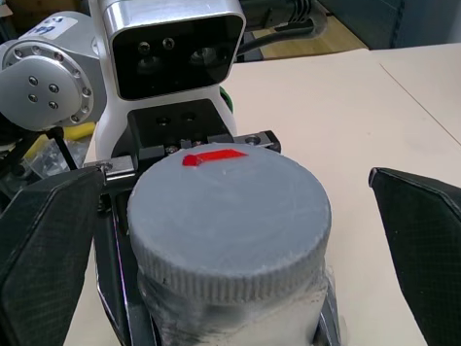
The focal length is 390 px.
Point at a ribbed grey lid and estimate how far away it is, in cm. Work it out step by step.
Position in the image: (228, 230)
Opposite edges: (129, 224), (330, 224)
Apparent span = 330 − 129 = 201 px
Actual span ≈ 4.3 cm
Distance from the camera = focal length × actual span ÷ apparent span = 390 × 4.3 ÷ 201 = 8.3 cm
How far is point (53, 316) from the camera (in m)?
0.068
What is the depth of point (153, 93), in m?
0.138
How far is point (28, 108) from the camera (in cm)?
23.1
